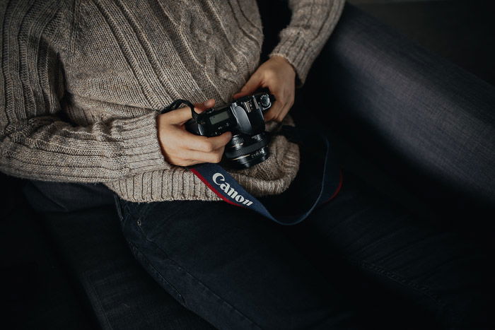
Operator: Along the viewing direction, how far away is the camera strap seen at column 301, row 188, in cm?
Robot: 81.5
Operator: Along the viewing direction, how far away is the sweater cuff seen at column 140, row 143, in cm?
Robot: 67.2
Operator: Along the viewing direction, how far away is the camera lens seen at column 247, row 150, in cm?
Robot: 69.8
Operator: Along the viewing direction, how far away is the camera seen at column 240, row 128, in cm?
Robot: 68.0
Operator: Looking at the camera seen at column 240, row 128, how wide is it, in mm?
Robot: 123
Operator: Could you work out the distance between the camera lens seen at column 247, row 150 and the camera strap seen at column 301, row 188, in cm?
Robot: 16.6
